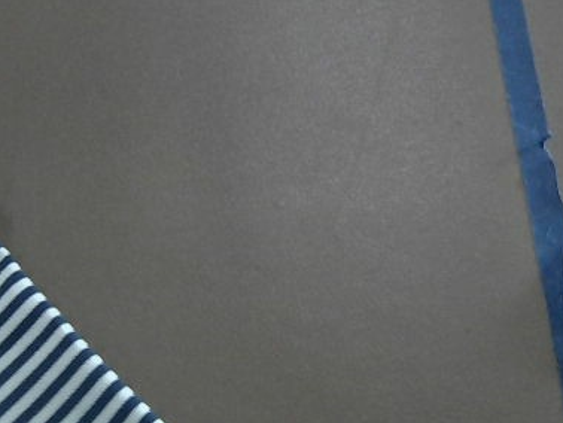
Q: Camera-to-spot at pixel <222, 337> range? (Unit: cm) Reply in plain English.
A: The distance from the camera to the spot at pixel <222, 337> comes out to 18.9 centimetres.
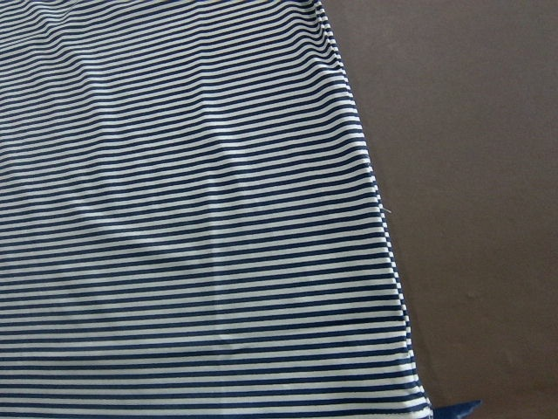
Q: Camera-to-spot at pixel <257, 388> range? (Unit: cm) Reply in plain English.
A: The distance from the camera to the spot at pixel <257, 388> comes out to 24.6 centimetres.
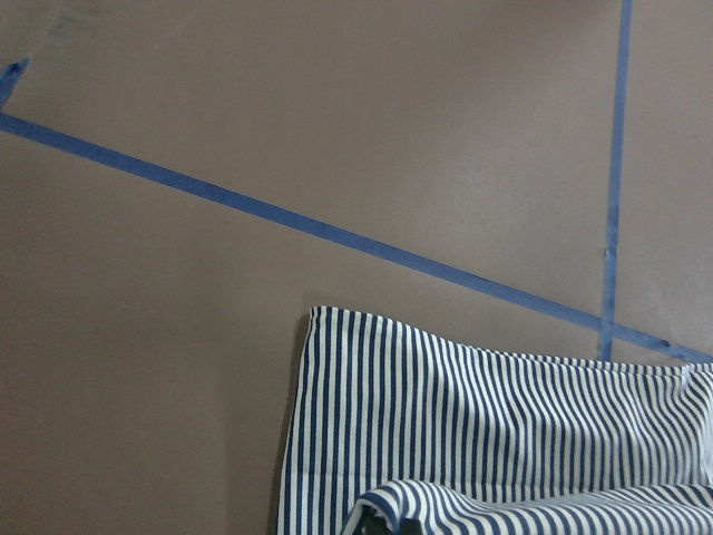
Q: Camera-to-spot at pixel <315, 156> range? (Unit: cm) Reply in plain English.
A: The distance from the camera to the spot at pixel <315, 156> comes out to 33.2 centimetres.
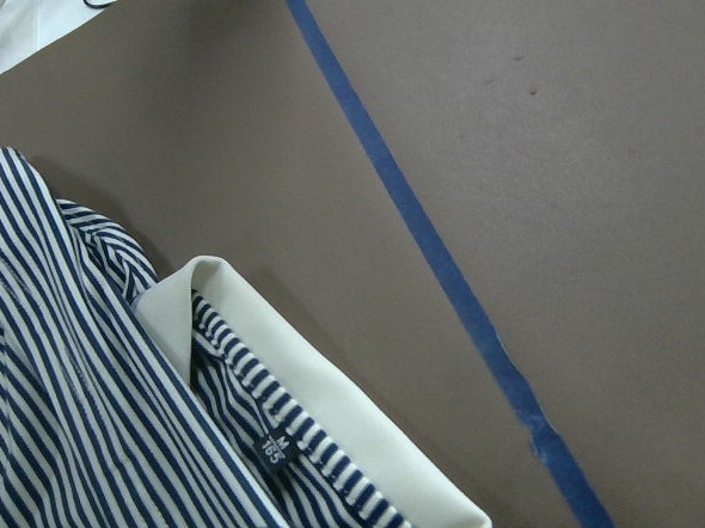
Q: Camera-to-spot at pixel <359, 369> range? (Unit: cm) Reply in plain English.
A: The distance from the camera to the spot at pixel <359, 369> comes out to 22.7 centimetres.
